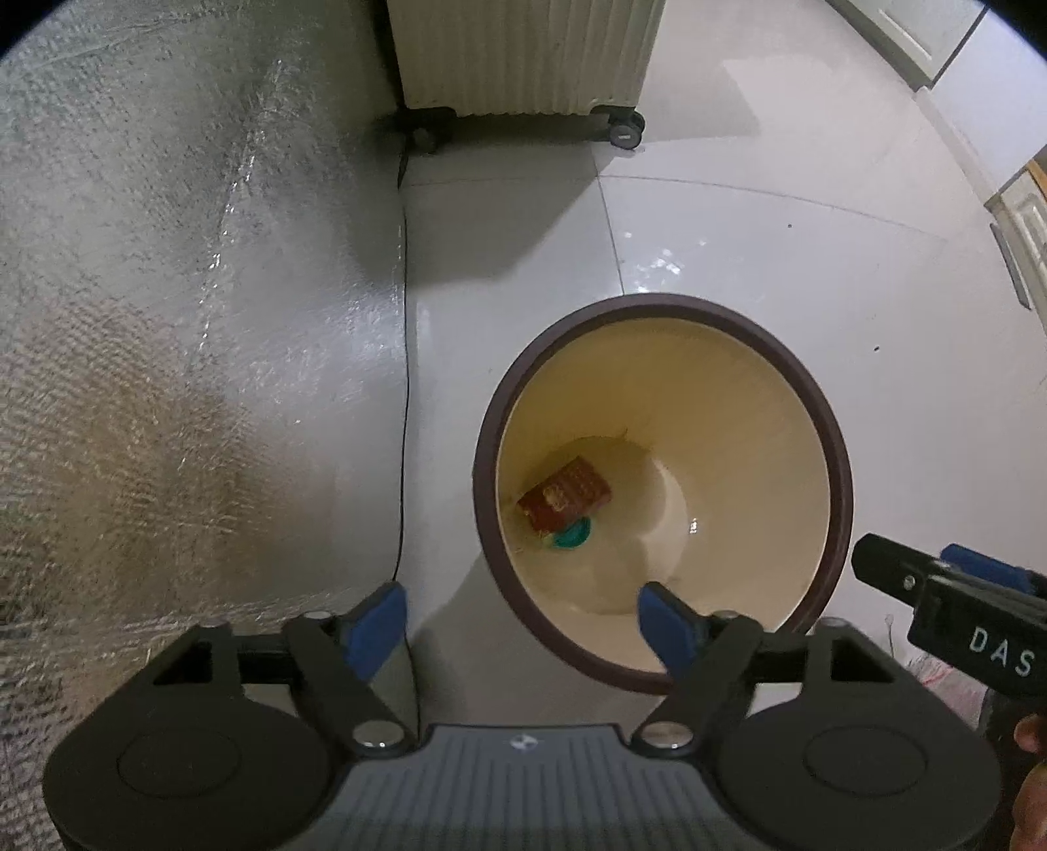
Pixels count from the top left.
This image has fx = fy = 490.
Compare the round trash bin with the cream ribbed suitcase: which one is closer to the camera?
The round trash bin
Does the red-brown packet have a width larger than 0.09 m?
No
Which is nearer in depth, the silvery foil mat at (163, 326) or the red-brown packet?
The silvery foil mat
